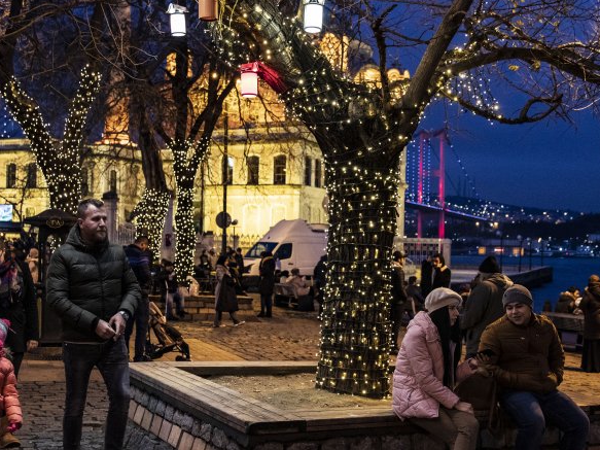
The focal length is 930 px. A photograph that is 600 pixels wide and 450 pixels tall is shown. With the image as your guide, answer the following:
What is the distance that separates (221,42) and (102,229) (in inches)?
132

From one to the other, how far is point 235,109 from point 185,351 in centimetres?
3536

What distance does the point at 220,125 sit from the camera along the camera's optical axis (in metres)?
34.6

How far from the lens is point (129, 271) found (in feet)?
22.3

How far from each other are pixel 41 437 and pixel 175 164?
56.9ft

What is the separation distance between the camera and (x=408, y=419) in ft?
21.2

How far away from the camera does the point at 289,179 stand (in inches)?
3068

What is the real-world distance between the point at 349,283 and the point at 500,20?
275 centimetres

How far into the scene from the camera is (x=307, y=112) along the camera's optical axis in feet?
28.5

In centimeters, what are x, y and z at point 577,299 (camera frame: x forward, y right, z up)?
(2148, 641, -171)

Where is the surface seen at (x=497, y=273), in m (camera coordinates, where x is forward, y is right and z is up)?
(9.65, 2.05, -0.50)

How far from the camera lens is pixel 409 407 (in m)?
6.37

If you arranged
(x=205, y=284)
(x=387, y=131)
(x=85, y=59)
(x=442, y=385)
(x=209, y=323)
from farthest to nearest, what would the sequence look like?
(x=205, y=284) > (x=209, y=323) > (x=85, y=59) > (x=387, y=131) > (x=442, y=385)

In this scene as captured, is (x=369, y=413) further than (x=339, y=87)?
No

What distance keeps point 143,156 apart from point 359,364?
1843 cm

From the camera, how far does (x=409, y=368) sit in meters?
6.40

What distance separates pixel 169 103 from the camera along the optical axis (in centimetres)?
2182

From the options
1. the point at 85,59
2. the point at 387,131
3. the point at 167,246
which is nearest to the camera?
the point at 387,131

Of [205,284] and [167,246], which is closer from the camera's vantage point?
[205,284]

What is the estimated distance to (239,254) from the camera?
3126 cm

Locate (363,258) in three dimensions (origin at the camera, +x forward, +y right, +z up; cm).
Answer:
(848, 58, -31)

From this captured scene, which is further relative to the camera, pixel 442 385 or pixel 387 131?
pixel 387 131

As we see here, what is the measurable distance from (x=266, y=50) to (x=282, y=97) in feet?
1.68
